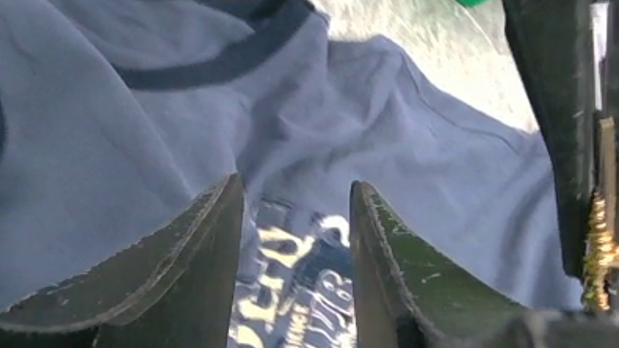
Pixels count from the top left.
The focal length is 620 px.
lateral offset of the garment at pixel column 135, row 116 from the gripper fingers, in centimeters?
Just about 7.5 centimeters to the left.
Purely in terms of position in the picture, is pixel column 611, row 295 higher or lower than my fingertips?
In the picture, pixel column 611, row 295 appears lower than the fingertips.
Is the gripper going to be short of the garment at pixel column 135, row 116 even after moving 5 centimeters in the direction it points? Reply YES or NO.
YES.
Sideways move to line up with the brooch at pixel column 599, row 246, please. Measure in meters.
Should be 0.070 meters to the right.
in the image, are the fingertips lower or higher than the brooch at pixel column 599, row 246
In the image, the fingertips appear higher than the brooch at pixel column 599, row 246.
